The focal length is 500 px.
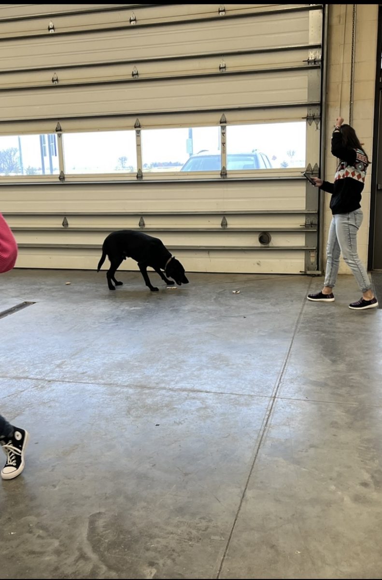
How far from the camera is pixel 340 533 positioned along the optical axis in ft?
6.39

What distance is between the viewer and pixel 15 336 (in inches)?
185

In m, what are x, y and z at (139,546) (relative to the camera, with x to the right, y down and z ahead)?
(-0.20, 0.99, 1.93)

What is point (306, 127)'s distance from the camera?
6.84 metres

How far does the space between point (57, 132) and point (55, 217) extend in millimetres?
1343

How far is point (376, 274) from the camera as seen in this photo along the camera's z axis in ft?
22.8

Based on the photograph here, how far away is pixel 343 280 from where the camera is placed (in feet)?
22.1

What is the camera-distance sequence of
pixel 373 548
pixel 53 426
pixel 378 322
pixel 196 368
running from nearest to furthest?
1. pixel 373 548
2. pixel 53 426
3. pixel 196 368
4. pixel 378 322

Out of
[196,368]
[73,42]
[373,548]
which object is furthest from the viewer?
[73,42]

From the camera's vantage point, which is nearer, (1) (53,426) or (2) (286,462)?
(2) (286,462)

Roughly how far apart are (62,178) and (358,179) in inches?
194

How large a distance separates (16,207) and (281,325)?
18.0 feet

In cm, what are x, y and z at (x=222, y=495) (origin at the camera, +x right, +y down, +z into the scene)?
(14, 91, 221)

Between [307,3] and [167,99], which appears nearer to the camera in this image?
[307,3]

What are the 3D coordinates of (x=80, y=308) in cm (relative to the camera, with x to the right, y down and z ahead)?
(-126, 21, 571)

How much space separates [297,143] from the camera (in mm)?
6961

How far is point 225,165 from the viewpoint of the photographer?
23.8 feet

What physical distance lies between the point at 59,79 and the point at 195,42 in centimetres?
223

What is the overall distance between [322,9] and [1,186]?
5.57m

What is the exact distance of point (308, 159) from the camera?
22.7 feet

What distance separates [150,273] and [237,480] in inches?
218

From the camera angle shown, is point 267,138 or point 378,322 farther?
point 267,138

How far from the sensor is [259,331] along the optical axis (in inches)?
182
